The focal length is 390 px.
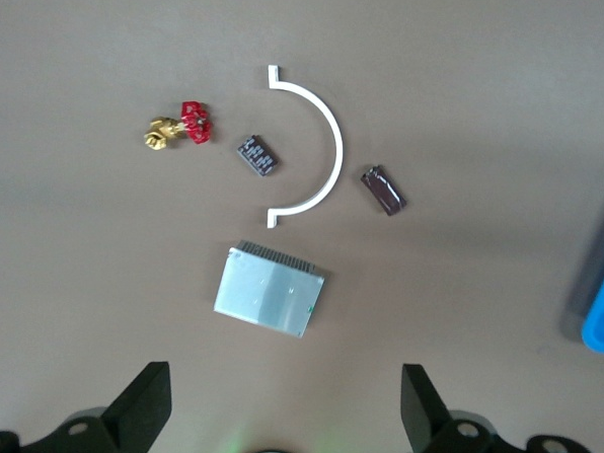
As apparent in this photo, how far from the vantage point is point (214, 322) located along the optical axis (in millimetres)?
596

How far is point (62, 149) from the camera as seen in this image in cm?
52.9

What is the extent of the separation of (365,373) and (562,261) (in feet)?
1.066

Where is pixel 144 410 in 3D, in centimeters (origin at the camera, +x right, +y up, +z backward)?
(-5.2, -6.1, -12.8)

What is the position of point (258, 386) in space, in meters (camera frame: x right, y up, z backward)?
(-0.069, -0.258, -0.626)

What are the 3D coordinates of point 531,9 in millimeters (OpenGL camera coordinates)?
(257, 243, -436)

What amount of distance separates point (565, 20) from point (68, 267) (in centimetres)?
72.0

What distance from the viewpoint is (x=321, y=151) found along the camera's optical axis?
0.504 m

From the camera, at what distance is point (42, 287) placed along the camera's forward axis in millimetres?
598

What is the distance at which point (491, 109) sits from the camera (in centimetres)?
47.1

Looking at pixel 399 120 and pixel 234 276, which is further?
pixel 234 276

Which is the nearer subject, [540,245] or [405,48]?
[405,48]

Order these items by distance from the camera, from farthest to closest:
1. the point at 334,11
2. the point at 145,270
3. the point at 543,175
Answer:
the point at 145,270, the point at 543,175, the point at 334,11

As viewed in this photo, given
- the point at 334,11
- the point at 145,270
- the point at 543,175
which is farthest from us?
the point at 145,270

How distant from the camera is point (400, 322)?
572 mm

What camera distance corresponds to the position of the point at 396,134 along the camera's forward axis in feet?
1.607

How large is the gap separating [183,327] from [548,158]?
559 mm

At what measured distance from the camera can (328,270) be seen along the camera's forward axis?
0.554 metres

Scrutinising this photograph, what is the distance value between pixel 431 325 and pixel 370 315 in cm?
9.1

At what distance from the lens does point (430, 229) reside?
52.5 centimetres

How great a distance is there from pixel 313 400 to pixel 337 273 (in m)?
0.231

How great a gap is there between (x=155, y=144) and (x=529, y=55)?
455 millimetres
